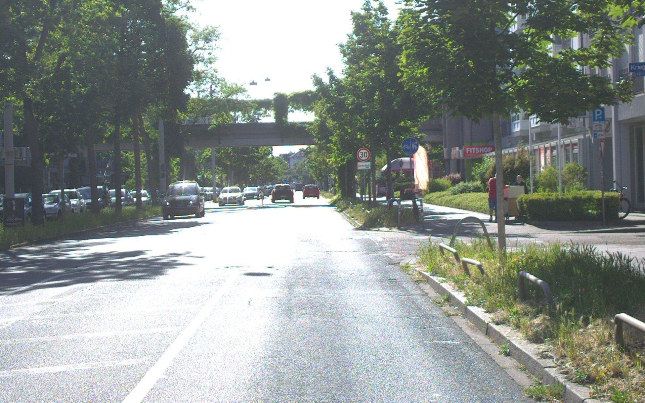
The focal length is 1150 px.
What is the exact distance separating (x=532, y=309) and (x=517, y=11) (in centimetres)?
500

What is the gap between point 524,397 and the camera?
8.46 m

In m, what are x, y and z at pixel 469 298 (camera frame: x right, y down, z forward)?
(1.82, 1.22, 14.05)

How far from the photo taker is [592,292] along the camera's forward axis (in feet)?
37.5

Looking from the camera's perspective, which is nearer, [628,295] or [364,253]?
[628,295]

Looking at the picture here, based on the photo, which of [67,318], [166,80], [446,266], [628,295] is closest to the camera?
[628,295]

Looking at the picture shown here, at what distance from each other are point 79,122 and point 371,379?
3640 centimetres

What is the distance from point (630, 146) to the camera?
4146cm

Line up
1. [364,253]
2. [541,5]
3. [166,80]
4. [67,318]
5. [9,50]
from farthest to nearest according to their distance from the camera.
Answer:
[166,80] → [9,50] → [364,253] → [541,5] → [67,318]

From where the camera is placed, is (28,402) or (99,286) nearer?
(28,402)

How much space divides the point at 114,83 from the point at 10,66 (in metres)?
17.0

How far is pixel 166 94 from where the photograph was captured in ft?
184

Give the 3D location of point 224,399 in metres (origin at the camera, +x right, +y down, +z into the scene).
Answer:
(-0.71, 1.48, 8.51)

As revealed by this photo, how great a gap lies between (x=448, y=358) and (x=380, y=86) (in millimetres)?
34627

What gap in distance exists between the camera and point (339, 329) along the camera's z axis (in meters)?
12.1

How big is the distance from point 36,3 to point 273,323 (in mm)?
25282

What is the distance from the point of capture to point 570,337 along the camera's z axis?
363 inches

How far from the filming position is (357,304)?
1468cm

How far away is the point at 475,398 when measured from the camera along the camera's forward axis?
330 inches

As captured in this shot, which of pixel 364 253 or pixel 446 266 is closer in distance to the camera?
pixel 446 266

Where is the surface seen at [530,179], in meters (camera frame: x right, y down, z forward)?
(7.02, -0.58, 38.48)

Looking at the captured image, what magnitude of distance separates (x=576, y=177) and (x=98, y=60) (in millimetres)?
21525

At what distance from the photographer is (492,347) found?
35.9ft
